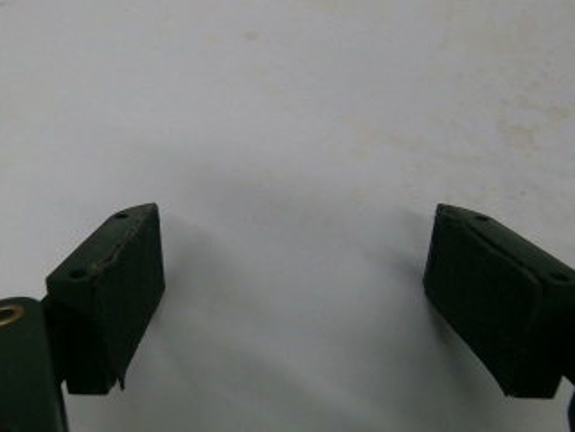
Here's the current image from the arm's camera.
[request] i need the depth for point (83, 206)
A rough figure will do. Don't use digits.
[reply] thirteen centimetres
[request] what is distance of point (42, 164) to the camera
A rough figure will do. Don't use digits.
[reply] thirteen centimetres
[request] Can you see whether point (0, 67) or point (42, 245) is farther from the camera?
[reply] point (0, 67)
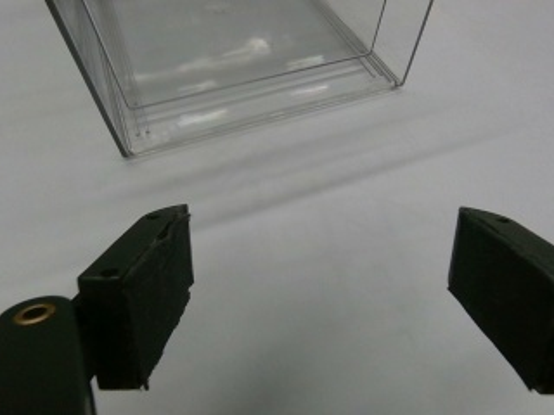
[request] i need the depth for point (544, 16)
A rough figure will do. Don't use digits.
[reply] twenty-eight centimetres
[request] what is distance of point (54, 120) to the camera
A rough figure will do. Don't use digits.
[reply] twenty-one centimetres
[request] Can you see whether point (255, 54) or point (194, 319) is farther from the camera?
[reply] point (255, 54)
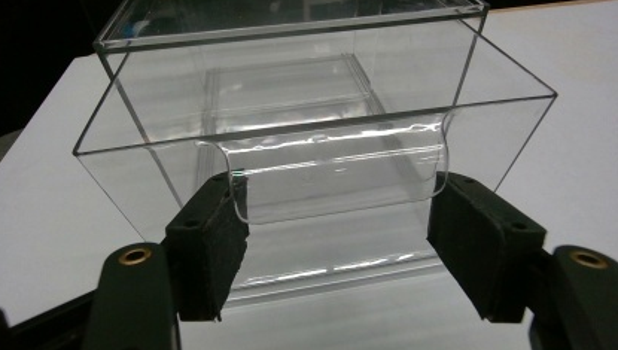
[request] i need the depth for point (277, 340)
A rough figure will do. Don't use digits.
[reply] sixteen centimetres
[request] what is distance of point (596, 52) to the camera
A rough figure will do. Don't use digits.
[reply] thirty-four centimetres
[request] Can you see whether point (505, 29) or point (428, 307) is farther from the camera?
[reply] point (505, 29)
